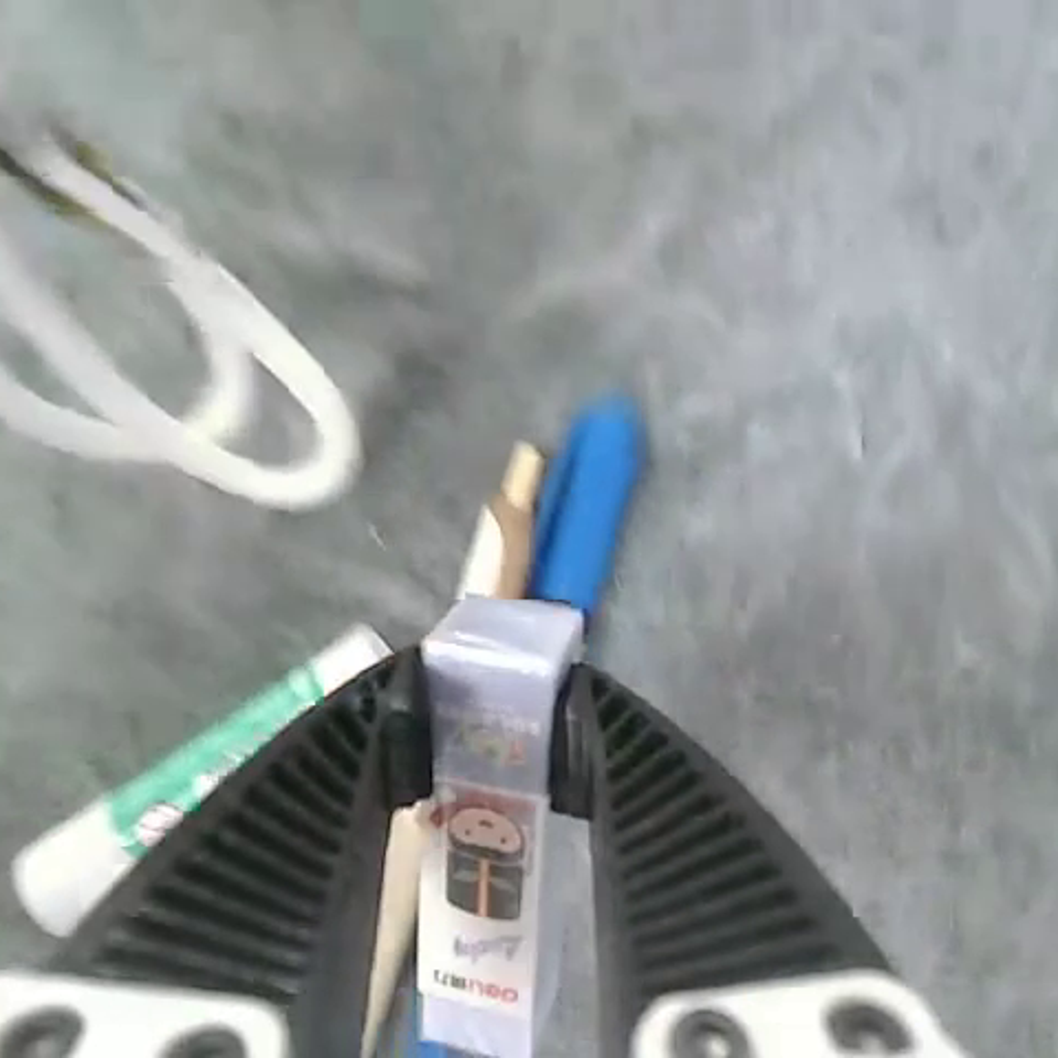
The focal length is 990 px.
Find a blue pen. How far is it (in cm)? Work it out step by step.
Pixel: (585, 503)
Endpoints: (543, 489), (627, 515)
Size in the image = √((627 - 543)² + (515 - 489)²) = 88 px
Real size ≈ 1.9 cm
Depth = focal length · real size / size in the image = 990 · 1.9 / 88 = 21.4 cm
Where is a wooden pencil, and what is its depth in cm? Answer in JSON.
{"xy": [510, 492], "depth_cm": 20.7}
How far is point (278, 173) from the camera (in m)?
0.21
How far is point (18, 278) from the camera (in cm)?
21.4
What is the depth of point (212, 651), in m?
0.21
